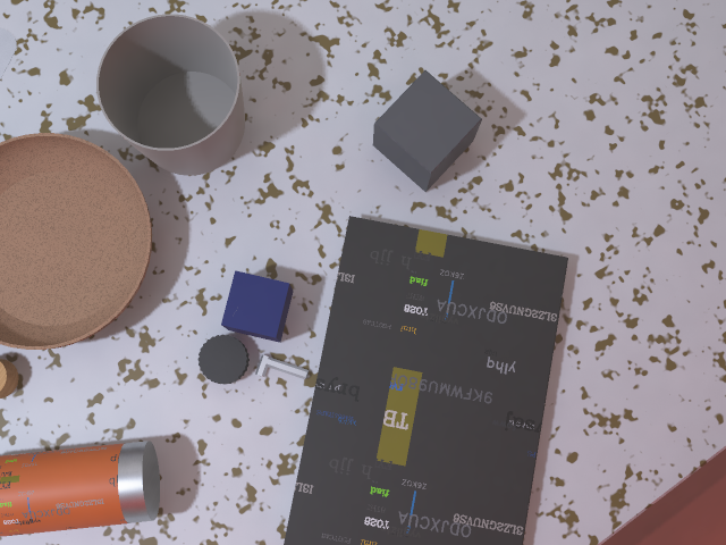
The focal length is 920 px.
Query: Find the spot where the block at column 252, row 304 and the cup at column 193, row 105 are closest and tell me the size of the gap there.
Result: ~8cm
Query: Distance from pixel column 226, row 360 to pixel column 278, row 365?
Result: ~3cm
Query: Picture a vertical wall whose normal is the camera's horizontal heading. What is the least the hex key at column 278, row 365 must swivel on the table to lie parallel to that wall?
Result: ~19°
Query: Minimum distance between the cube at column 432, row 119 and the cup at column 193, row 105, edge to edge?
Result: ~9cm
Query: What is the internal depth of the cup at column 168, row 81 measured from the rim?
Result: ~8cm
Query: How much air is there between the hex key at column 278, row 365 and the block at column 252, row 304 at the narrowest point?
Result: ~1cm
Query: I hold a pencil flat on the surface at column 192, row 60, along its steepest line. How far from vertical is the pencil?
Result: ~5°
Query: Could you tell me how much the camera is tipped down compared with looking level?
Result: ~81°
